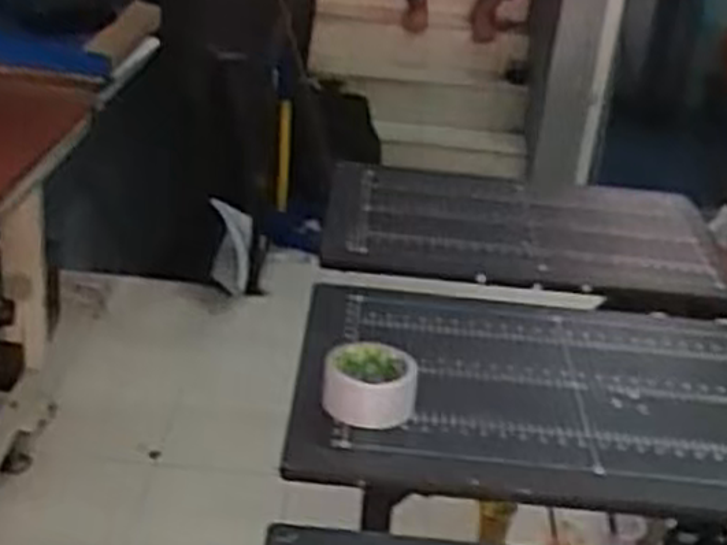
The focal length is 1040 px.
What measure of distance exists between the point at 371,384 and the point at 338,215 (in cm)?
46.4

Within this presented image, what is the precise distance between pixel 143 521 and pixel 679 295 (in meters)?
1.257

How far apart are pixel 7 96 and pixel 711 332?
3.448ft

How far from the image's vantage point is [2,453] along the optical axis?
204.9 cm

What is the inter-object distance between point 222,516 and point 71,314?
31.78 inches

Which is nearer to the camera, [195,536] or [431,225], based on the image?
[431,225]

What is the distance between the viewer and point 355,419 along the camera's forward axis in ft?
3.373

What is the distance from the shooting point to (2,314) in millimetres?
1979

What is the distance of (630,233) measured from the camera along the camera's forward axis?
4.905 ft

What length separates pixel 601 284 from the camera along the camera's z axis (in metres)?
1.376

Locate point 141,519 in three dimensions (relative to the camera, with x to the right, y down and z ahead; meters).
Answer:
(-0.452, 0.504, 2.124)

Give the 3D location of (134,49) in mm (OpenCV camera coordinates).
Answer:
(-396, -385, 1803)

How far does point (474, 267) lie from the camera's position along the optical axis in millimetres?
1361

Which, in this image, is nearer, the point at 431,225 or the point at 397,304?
the point at 397,304

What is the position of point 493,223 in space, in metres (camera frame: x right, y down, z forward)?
(0.190, -0.071, 1.512)

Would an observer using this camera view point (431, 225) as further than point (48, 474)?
No

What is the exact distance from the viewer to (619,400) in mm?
1114

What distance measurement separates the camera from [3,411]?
2.061 m

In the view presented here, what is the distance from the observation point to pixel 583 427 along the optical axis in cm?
109.1

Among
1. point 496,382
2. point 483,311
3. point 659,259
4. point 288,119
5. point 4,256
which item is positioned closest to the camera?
point 496,382

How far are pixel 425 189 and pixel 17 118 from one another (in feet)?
2.006

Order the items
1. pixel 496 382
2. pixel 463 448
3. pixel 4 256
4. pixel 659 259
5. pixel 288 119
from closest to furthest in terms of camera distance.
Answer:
pixel 463 448, pixel 496 382, pixel 659 259, pixel 4 256, pixel 288 119

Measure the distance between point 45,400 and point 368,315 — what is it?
1.134 metres
